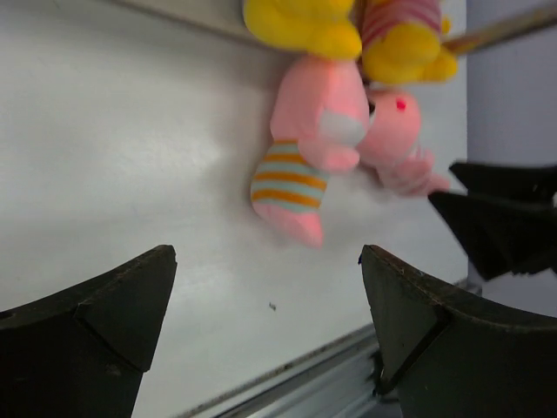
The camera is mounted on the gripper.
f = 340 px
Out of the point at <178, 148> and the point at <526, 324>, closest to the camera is the point at <526, 324>.
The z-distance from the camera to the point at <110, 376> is 94 mm.
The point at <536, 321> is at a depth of 64 mm.
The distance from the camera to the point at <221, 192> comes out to 333 mm.
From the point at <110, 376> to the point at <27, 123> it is 216 mm.
